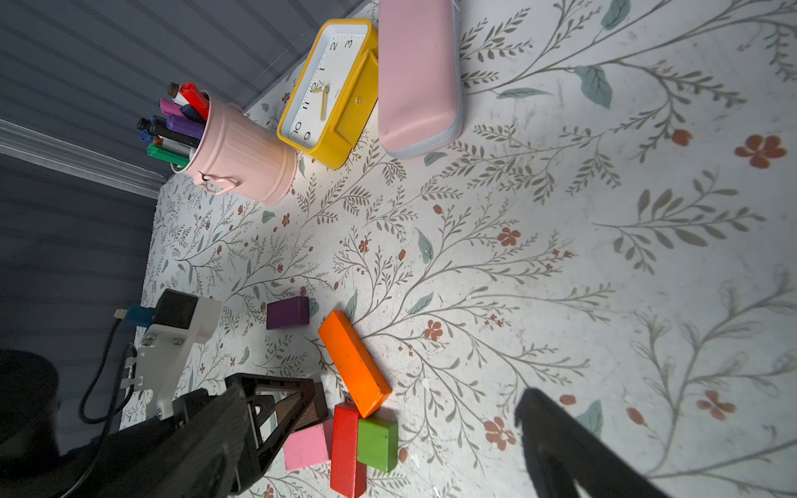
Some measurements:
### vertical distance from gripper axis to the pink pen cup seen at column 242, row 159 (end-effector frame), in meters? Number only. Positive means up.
0.024

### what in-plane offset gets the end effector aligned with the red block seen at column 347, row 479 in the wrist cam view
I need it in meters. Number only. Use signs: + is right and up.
-0.033, -0.178

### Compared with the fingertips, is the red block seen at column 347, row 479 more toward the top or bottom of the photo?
bottom

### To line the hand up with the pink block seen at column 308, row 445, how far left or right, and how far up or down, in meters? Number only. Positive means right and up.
-0.073, -0.184

